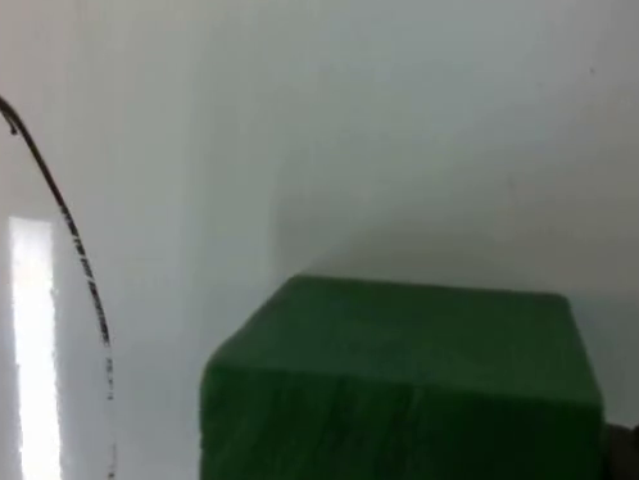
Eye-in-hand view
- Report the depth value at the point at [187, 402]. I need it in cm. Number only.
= 15.7
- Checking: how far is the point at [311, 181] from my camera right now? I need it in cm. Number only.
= 14.4
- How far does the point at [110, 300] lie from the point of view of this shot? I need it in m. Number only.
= 0.157
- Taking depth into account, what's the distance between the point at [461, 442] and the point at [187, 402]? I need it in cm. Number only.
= 7.7
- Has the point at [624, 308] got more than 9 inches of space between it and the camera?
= Nope.
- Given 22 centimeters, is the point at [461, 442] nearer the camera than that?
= Yep.
